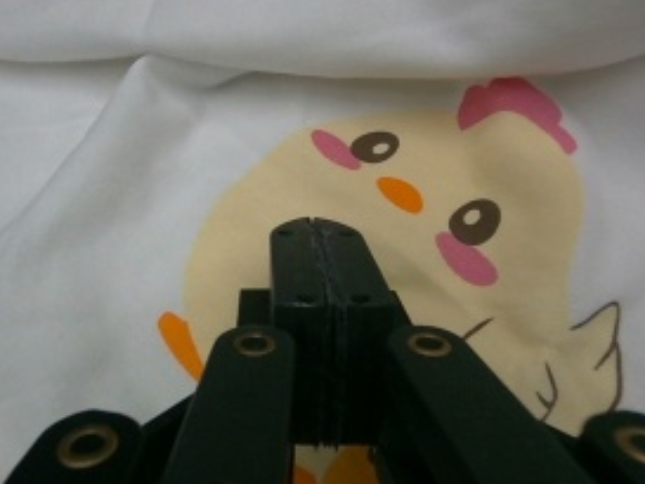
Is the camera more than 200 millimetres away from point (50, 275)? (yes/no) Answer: No
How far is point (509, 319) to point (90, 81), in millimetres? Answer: It comes to 129 millimetres.
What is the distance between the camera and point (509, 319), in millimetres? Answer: Maybe 106 millimetres.
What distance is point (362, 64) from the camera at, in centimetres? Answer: I'd say 13.3 centimetres.
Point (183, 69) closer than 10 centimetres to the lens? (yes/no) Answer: No
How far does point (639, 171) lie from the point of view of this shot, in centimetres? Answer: 12.2 centimetres or so.
